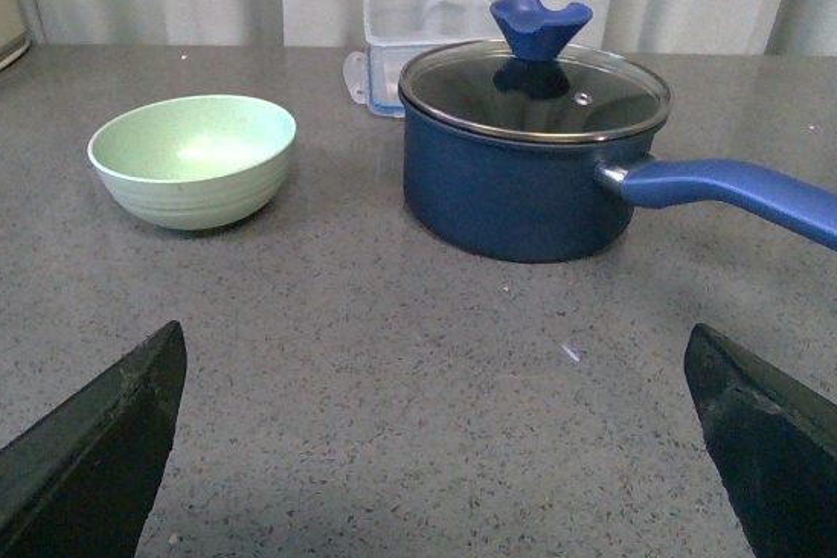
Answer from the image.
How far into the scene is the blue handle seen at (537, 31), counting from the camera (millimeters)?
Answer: 349 mm
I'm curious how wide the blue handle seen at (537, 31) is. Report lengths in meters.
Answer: 0.047 m
